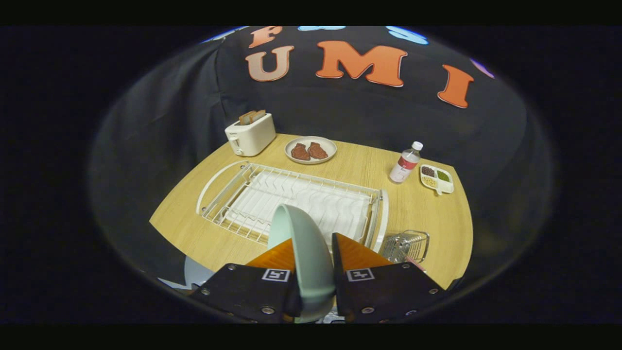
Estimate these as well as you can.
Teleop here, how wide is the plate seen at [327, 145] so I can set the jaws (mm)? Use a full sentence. Edge to edge, the plate seen at [327, 145] spans 203 mm.
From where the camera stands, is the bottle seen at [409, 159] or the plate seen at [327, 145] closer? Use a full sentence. Of the bottle seen at [409, 159] and the plate seen at [327, 145], the lower depth value goes to the bottle.
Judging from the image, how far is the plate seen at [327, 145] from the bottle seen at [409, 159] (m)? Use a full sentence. Going straight from the plate seen at [327, 145] to the bottle seen at [409, 159] covers 0.333 m.
